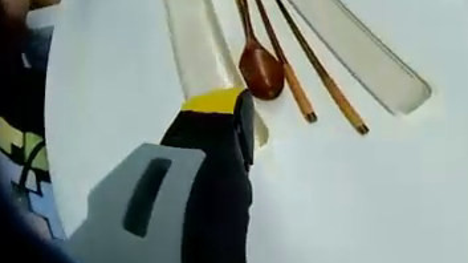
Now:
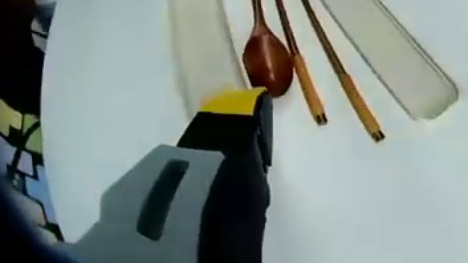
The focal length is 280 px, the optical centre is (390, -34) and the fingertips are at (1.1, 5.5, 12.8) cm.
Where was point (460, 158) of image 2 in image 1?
[439, 148]
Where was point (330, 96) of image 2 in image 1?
[318, 98]
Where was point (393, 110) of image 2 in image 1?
[374, 108]
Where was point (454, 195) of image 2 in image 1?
[437, 181]
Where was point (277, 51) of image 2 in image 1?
[269, 61]
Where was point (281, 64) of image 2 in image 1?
[274, 72]
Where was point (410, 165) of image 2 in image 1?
[392, 156]
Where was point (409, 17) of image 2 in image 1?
[383, 30]
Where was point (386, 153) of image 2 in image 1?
[370, 145]
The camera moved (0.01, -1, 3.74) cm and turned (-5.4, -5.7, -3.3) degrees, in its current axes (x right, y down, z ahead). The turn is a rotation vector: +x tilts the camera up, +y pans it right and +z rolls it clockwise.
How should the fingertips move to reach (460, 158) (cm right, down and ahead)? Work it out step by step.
Match in image 1: (439, 148)
Lens distortion: too large to triangulate
Depth ≈ 18.0 cm
Right of the camera ≈ 5.6 cm
Down from the camera ≈ 15.3 cm
Offset = (right, down, depth) − fingertips = (5.6, 15.3, 18.0) − (1.1, 5.5, 12.8) = (4.5, 9.8, 5.2) cm
Between the fingers? no
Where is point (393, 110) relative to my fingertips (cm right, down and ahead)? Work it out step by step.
Match in image 1: (374, 108)
Lens distortion: large, but it has little effect on this depth
Without the rotation = (374, 108) rotated by (5.4, 5.7, 3.3) degrees = (395, 76)
Parallax in y = 76 − 110 = -34 px
Pixels from centre = 76 − (-34) = 110 px
Depth = (focal length × move down − pixels from centre × move ahead) ÷ parallax = (280 × (-1) − 110 × 3.74) ÷ (-34) = (-280 − 411.4) ÷ (-34) = -691.4 ÷ (-34) = 20.3 cm
Right of the camera ≈ 0.2 cm
Down from the camera ≈ 11.5 cm
Offset = (right, down, depth) − fingertips = (0.2, 11.5, 20.3) − (1.1, 5.5, 12.8) = (-0.9, 6.0, 7.5) cm
Between the fingers? no
